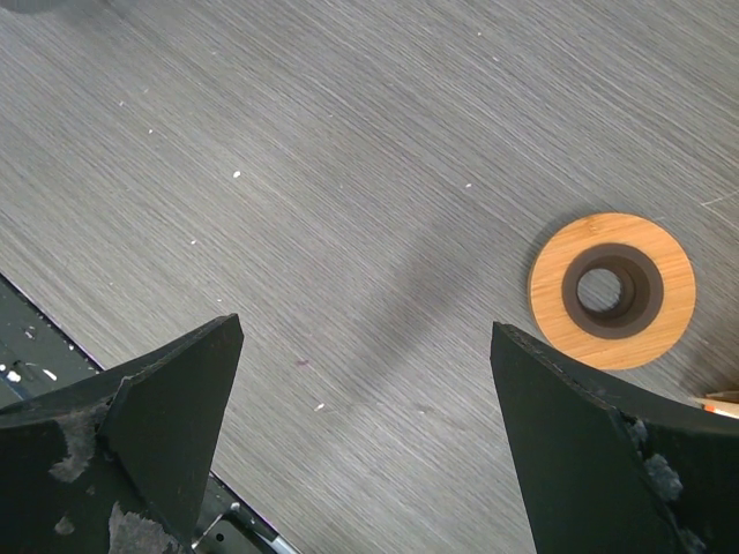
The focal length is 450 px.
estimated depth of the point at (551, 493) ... 10.0 cm
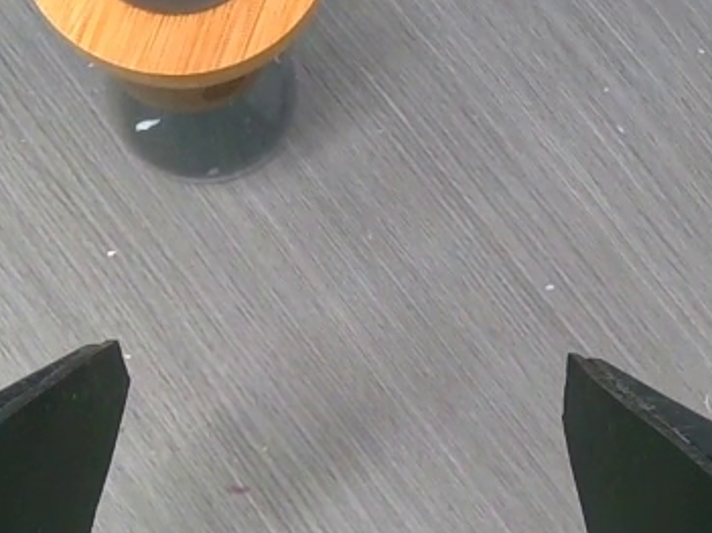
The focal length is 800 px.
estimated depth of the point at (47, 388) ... 11.7 cm
